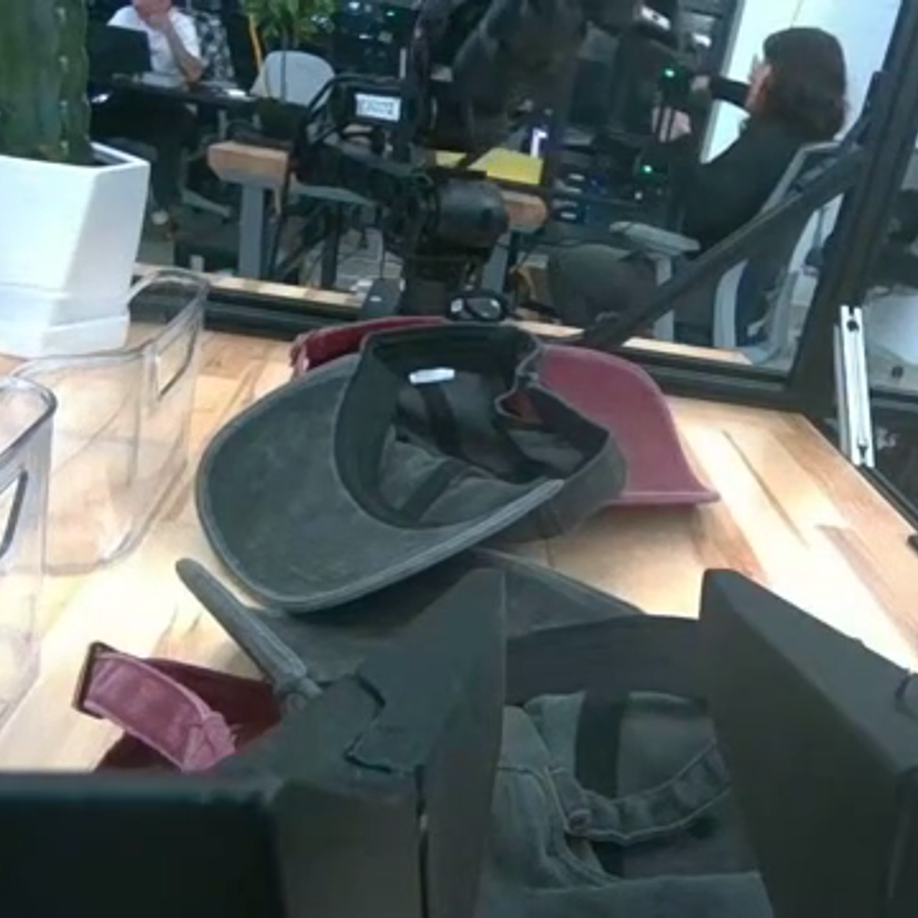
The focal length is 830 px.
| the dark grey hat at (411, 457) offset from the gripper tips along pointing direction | 36.1 cm |
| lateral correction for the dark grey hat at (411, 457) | left |
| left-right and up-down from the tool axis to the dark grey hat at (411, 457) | 8.3 cm left; 10.5 cm down |
